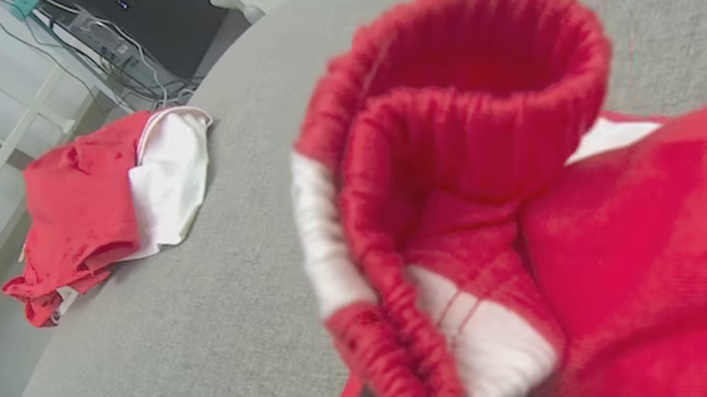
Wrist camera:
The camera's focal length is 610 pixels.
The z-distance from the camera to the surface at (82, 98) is 330.4 cm.
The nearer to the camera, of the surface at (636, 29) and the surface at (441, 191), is the surface at (441, 191).
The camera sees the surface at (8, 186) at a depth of 300.8 cm.
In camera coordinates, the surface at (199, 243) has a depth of 33.8 cm.
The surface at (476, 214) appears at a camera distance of 9.7 cm.
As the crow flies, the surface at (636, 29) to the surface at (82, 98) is 344.8 cm.
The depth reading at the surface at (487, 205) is 9.8 cm.
